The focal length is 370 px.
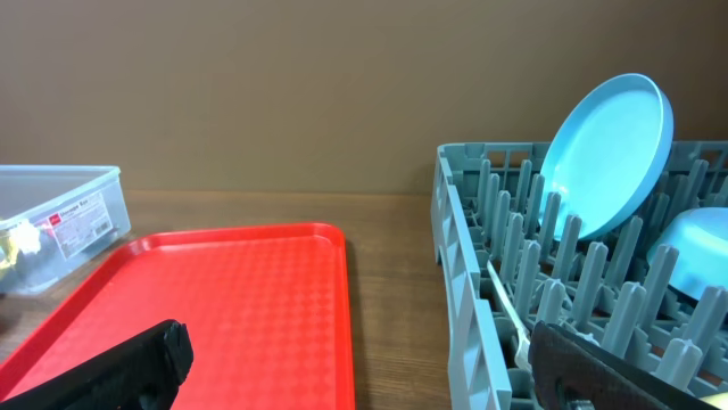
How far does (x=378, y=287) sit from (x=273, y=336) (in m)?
0.123

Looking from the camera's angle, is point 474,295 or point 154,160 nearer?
point 474,295

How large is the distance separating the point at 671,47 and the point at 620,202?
313mm

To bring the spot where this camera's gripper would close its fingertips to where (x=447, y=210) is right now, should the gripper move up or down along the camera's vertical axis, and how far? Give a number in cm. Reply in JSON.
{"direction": "up", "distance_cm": 2.8}

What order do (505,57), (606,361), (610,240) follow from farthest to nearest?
(505,57), (610,240), (606,361)

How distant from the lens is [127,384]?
0.071 m

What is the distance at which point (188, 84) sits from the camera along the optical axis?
0.599m

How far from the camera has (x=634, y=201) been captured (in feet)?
1.050

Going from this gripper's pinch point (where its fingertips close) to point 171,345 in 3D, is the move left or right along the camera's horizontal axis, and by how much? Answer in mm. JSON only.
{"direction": "left", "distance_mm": 44}

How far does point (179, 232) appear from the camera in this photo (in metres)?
0.505

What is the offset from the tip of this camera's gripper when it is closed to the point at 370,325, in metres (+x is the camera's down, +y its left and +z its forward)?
(0.083, -0.010, 0.264)

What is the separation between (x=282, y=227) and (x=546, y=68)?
43.6 centimetres

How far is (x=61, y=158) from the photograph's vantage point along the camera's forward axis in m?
0.694

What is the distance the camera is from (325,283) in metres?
0.418

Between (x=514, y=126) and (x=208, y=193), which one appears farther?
(x=208, y=193)

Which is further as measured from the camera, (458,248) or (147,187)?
(147,187)

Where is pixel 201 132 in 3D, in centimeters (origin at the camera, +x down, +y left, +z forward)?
(-12.3, 27.3, 63.3)

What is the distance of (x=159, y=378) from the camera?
8.2cm

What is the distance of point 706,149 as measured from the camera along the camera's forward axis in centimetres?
49.7

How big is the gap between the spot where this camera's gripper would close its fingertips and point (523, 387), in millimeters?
234

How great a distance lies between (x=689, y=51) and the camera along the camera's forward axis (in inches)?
19.48

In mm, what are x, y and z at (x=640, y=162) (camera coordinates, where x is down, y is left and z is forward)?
(-39, -262, 341)

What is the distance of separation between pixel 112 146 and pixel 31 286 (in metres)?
0.323

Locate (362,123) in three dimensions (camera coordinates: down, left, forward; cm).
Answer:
(-12.9, -0.3, 59.2)

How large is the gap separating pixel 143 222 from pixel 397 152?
1.373 feet

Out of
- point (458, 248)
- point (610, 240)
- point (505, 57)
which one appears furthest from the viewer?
point (505, 57)

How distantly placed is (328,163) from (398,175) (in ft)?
0.399
